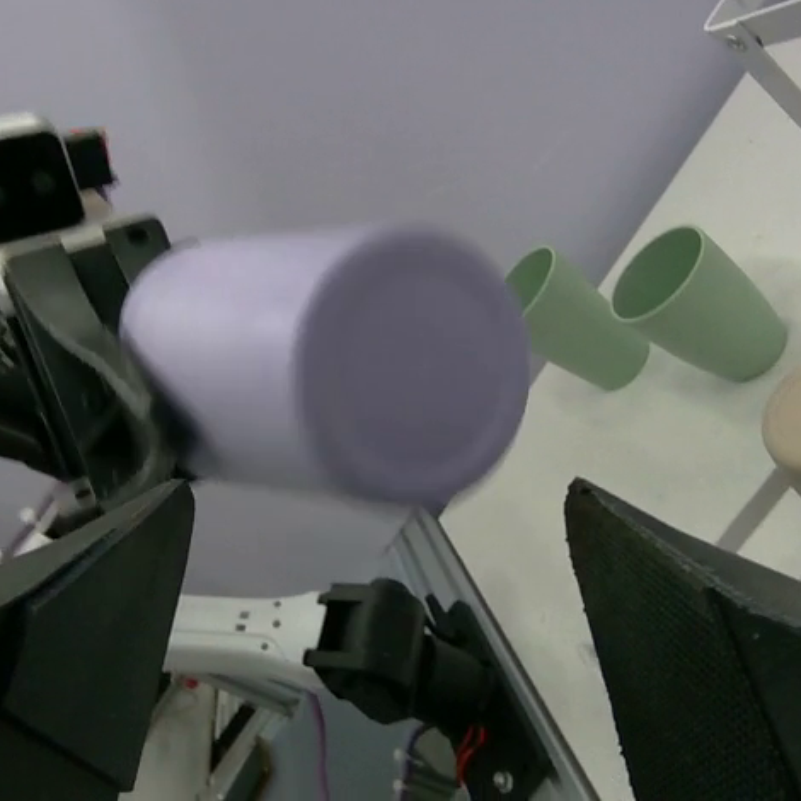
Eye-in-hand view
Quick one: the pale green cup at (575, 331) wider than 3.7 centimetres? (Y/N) Y
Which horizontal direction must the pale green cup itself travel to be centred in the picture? left
